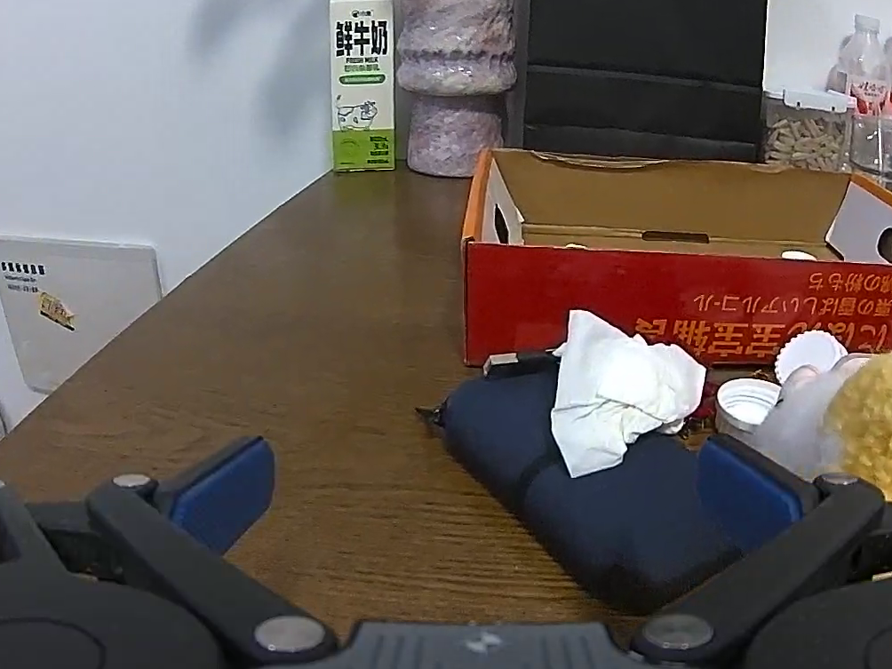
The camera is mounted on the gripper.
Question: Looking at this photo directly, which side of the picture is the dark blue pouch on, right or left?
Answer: right

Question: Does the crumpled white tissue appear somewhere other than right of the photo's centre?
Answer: no

